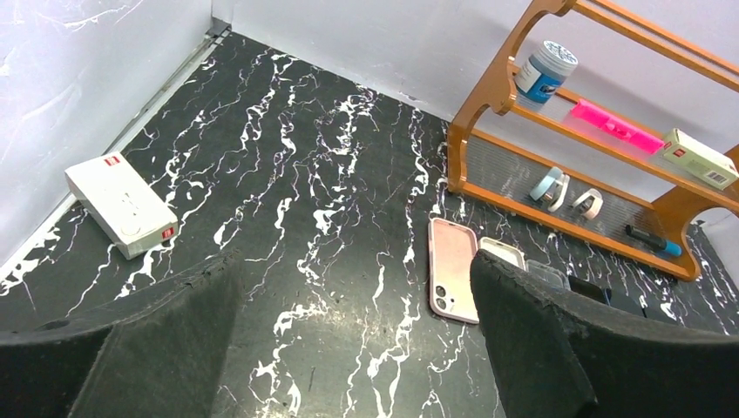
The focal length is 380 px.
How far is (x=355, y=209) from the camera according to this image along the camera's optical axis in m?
0.524

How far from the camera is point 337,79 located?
2.304 ft

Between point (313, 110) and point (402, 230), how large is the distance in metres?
0.256

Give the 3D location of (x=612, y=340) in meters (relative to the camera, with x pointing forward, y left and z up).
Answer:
(0.066, -0.044, -0.023)

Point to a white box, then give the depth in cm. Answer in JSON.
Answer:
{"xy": [122, 205], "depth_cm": 37.2}

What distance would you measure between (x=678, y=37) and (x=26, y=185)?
33.41 inches

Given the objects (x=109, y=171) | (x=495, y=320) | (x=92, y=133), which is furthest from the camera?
(x=92, y=133)

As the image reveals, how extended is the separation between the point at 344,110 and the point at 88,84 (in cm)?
37.0

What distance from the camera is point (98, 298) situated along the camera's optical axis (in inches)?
13.64

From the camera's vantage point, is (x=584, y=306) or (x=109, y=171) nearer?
(x=584, y=306)

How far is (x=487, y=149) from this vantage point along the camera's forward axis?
0.729 metres

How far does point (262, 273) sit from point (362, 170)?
0.234 m

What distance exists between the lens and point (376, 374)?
394 millimetres

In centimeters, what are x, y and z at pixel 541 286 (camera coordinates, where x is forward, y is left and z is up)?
(10.3, -4.9, -2.0)

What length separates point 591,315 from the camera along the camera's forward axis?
8.2 cm

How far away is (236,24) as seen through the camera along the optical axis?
26.84 inches

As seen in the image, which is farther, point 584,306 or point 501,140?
point 501,140

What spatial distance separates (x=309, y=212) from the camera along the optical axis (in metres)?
0.493
